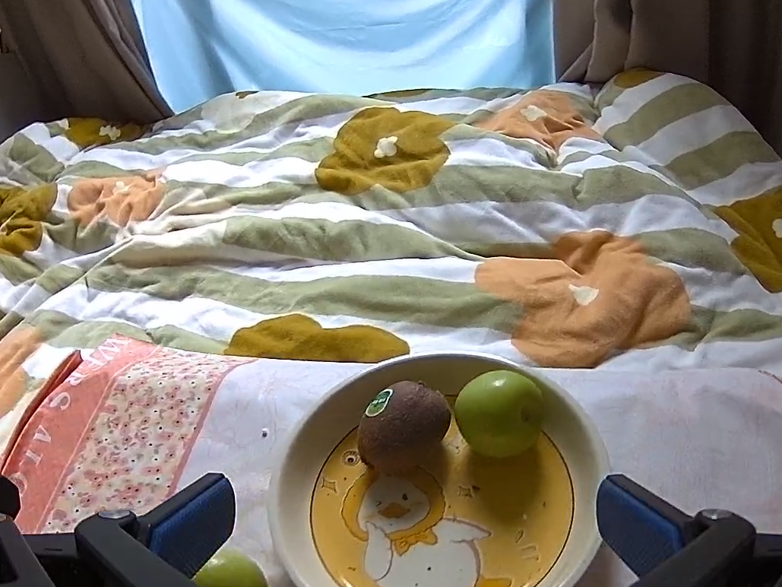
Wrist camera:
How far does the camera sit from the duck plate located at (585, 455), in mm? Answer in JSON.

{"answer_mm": 321}

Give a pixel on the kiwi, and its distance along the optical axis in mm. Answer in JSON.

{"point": [403, 426], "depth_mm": 333}

